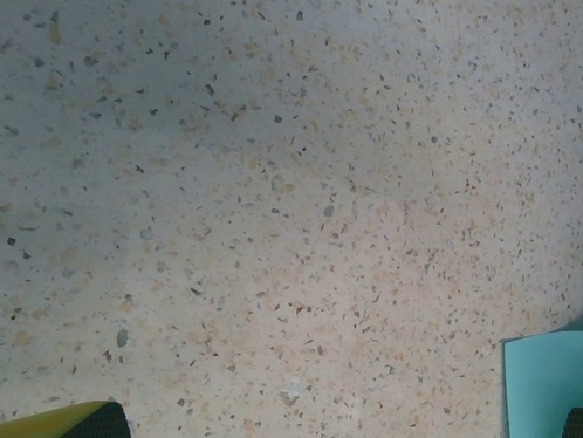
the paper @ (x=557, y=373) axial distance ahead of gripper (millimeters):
131
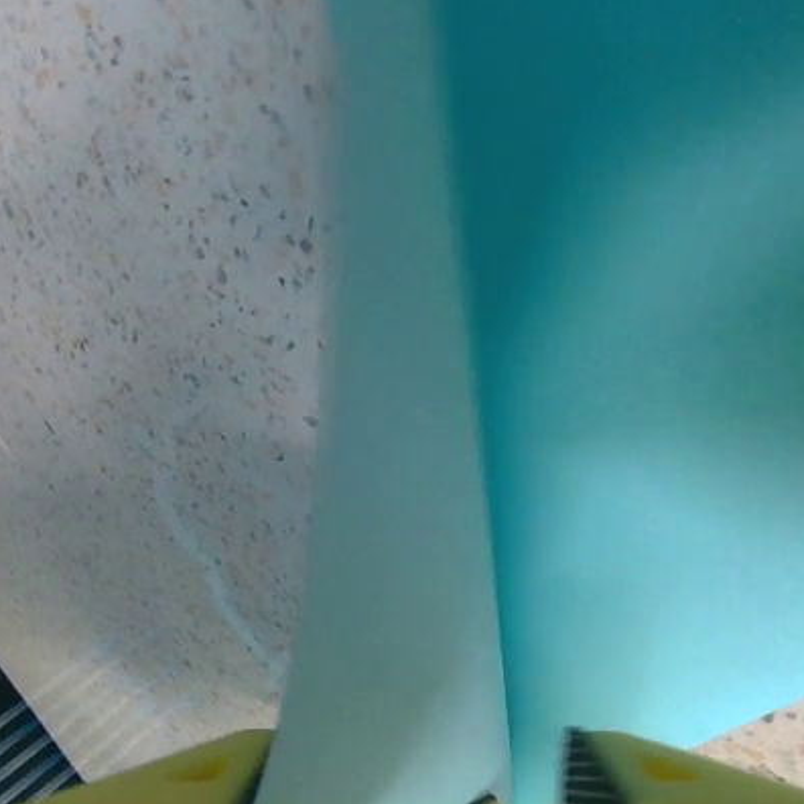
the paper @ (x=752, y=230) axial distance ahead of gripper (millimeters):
27
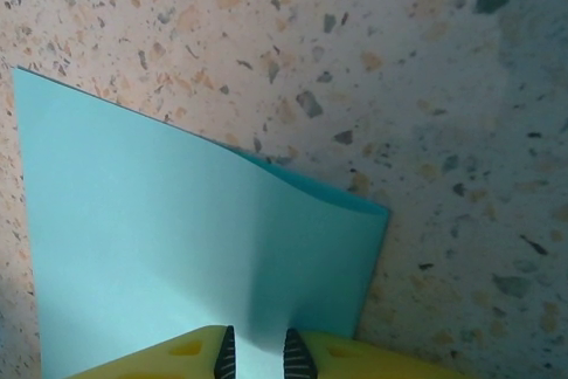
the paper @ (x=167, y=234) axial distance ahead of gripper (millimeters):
17
